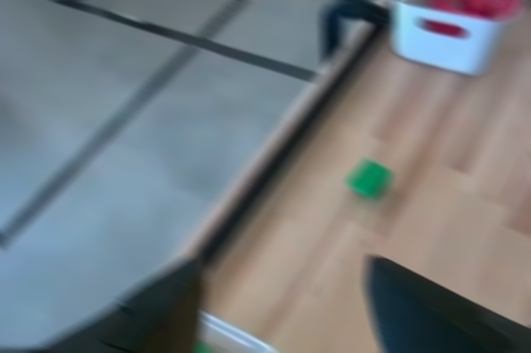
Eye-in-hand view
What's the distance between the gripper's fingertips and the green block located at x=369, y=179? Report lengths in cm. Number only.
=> 33.5
